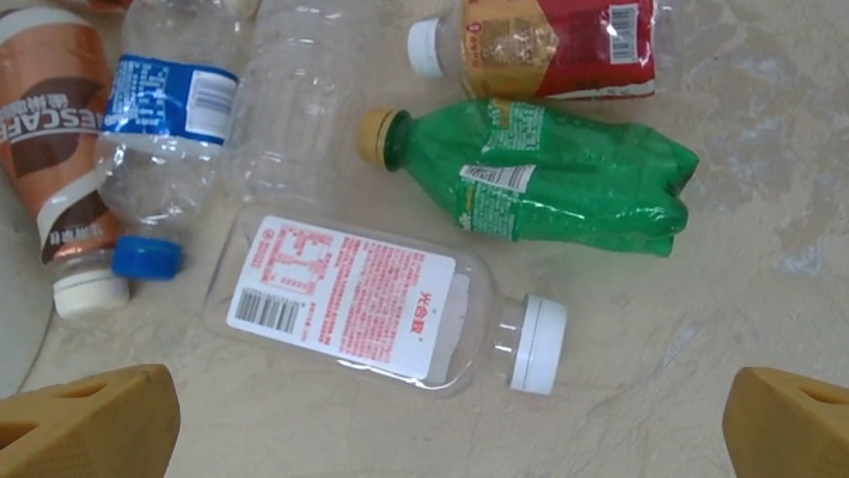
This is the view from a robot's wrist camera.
To make the green bottle located at 516,169 bump the yellow cap located at 376,120 by a sideways shove, should the shove go leftward or rightward, as the camera sees it?
Answer:
leftward
Is it wrong to say that the yellow cap located at 376,120 sits left of the green bottle located at 516,169 from the camera's point of view?
Answer:
no
Suppose a light puff of air blows the white cap located at 536,366 slightly toward the camera's left. Do the white cap located at 536,366 and the white-labelled bottle located at 401,309 end up further apart or closer together?
Answer:
closer together
Suppose this photo were printed on window glass so it reads correctly from indoors. Seen from outdoors, is the white-labelled bottle located at 401,309 to the right or left of the white cap located at 536,366?
Answer:
right
